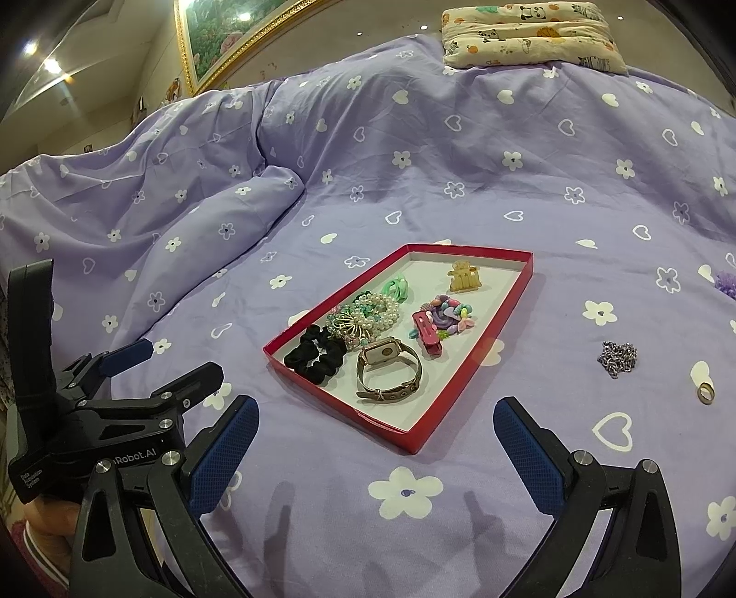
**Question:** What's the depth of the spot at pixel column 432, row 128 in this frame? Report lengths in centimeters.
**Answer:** 49.7 cm.

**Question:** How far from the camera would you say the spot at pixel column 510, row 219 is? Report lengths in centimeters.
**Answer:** Its depth is about 42.6 cm.

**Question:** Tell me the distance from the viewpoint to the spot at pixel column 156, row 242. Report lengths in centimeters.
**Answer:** It's roughly 56.0 cm from the lens.

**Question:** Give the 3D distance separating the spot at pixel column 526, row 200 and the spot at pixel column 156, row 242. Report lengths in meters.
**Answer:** They're about 0.861 m apart.

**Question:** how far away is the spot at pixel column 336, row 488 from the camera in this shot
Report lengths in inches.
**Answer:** Roughly 6.3 in from the viewpoint.

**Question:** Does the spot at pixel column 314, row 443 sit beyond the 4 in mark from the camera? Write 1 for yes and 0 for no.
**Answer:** 1

